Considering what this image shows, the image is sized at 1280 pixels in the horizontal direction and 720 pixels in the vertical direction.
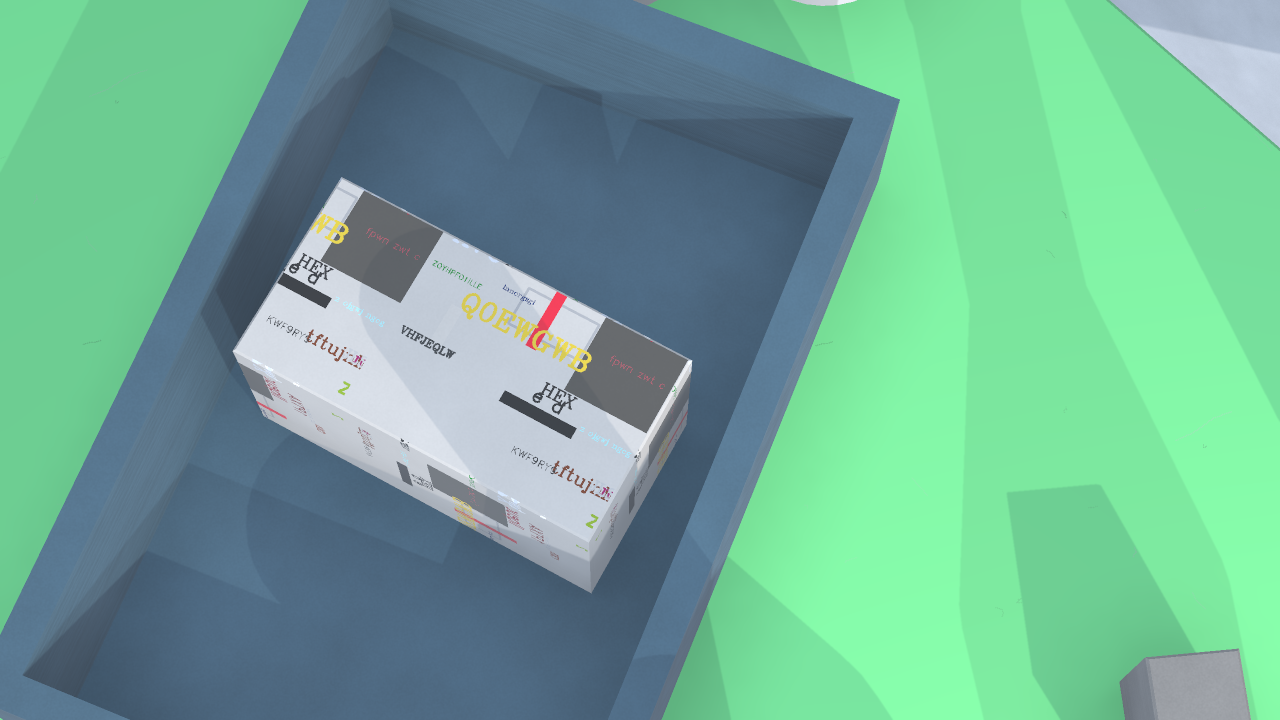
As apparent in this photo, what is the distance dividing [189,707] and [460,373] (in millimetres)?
156

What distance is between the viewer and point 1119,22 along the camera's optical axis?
3.114 ft

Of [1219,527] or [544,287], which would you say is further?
[1219,527]

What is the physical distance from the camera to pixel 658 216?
921 mm

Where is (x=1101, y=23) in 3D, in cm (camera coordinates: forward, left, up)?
(94.9, -17.3, 12.6)

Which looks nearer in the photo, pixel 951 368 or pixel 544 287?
pixel 544 287

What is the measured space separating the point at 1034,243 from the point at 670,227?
0.132m

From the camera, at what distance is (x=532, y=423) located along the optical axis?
32.15 inches

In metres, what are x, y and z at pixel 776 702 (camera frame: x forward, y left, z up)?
(0.872, -0.047, -0.118)

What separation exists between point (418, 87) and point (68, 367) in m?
0.163

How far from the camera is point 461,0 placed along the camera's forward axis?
2.933 feet

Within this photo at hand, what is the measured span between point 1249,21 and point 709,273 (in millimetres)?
725

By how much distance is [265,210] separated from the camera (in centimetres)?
86.7

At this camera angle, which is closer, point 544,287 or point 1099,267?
point 544,287

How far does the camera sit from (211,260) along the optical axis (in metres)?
0.839

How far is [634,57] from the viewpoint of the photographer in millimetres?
881

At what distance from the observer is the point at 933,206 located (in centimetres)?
92.7

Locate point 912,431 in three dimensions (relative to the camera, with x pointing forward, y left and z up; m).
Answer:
(0.901, -0.097, -0.025)

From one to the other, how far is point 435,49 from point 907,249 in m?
0.189

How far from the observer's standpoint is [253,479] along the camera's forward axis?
891 mm

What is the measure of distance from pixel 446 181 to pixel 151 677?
0.206 m
